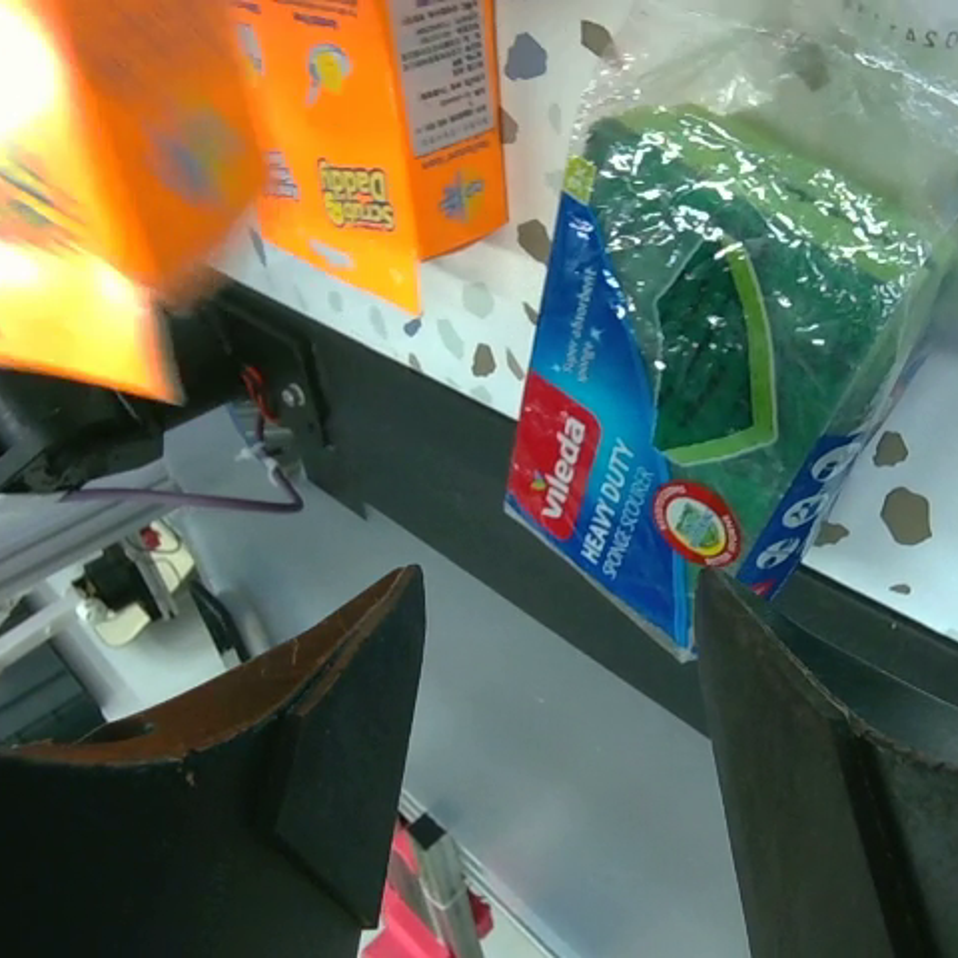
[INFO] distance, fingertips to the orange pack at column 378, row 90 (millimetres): 156
